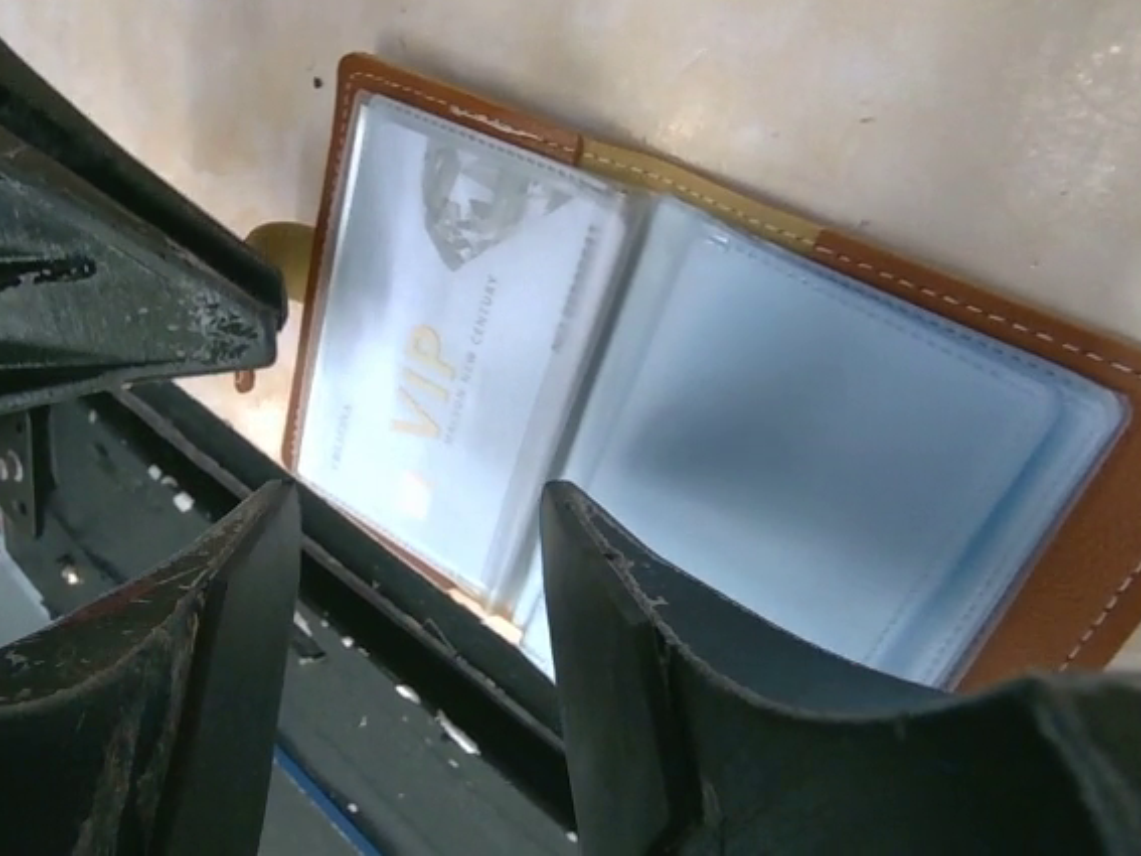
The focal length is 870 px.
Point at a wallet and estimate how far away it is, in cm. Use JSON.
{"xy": [914, 462], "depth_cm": 12.0}
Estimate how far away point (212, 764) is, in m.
0.088
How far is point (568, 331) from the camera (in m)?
0.155
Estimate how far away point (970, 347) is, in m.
0.114
